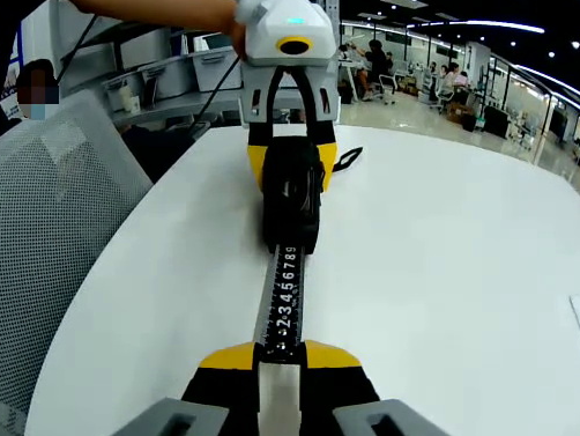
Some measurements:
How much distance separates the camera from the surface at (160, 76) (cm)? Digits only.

104.8

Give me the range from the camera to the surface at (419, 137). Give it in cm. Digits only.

47.0

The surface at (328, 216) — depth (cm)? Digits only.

25.4

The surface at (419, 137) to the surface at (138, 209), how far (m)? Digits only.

0.552

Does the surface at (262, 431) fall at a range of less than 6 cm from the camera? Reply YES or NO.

NO

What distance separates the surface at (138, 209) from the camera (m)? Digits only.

0.272

